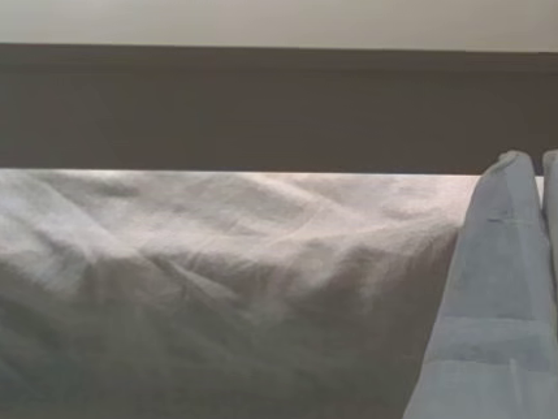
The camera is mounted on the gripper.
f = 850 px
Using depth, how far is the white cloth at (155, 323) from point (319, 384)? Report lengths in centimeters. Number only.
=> 17.5
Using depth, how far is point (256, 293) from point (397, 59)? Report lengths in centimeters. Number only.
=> 39.1
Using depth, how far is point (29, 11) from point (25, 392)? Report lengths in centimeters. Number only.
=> 49.2
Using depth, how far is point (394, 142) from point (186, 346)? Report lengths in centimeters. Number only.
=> 41.3
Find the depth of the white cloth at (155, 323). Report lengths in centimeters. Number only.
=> 89.5
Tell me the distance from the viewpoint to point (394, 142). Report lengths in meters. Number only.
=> 0.564
